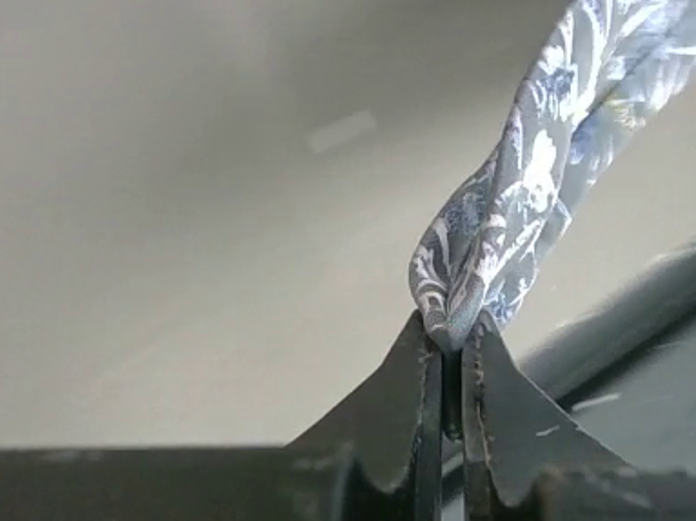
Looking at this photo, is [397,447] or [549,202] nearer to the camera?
[397,447]

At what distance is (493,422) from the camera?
86 millimetres

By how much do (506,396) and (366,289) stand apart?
0.16 metres

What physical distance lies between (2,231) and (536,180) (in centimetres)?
14.8

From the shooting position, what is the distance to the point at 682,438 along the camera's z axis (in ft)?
1.09

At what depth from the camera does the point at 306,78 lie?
22.3 centimetres

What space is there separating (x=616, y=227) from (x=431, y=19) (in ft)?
0.40

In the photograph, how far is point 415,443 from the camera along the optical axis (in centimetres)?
8.1

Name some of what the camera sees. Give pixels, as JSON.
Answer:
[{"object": "tie", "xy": [587, 106]}]

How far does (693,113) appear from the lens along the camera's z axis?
0.935 ft

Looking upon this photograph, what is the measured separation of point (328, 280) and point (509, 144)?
0.12 metres

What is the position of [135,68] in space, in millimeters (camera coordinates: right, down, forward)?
(-59, -54, 206)

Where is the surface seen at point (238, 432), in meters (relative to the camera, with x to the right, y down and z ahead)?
(-0.036, 0.058, 0.249)

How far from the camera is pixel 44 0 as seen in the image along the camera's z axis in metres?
0.19

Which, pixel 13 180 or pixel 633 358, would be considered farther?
pixel 633 358

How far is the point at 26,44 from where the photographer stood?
196 millimetres

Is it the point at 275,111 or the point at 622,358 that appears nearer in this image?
the point at 275,111

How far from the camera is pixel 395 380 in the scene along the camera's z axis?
104mm
